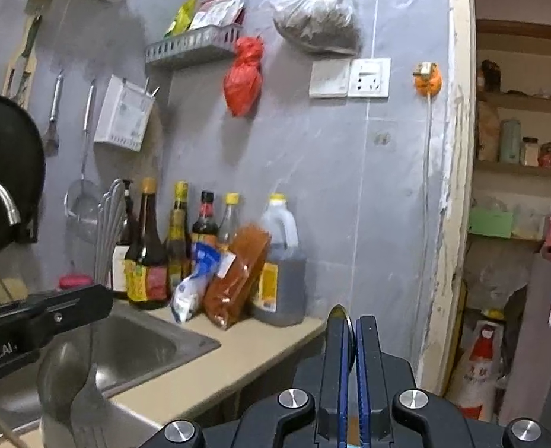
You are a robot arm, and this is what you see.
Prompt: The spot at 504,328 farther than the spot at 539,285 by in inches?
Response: 14.5 in

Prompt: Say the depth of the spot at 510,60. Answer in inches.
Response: 62.5 in

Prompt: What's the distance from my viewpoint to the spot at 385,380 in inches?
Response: 3.2 in

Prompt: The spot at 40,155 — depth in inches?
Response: 24.7 in

